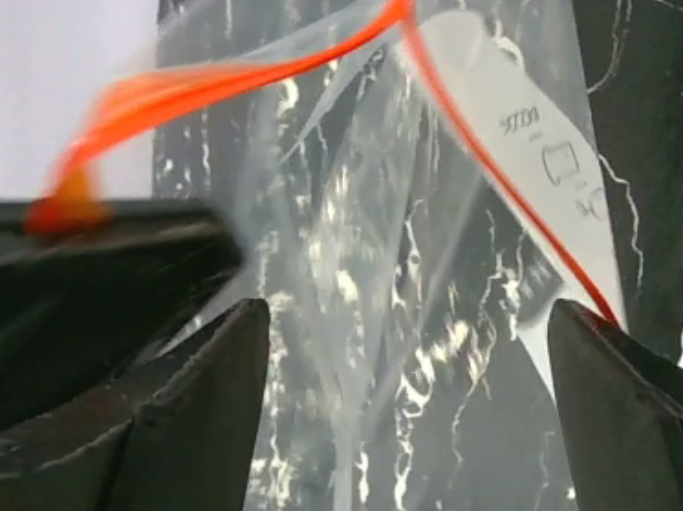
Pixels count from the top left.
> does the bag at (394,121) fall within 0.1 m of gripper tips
No
